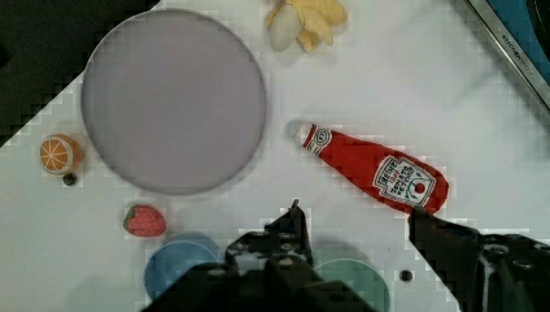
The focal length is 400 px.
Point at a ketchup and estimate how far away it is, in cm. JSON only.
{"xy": [372, 170], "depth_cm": 54.9}
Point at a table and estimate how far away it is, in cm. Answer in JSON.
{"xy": [493, 130], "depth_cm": 57.0}
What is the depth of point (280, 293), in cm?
9.4
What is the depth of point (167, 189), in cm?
55.7
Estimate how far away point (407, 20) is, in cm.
57.0
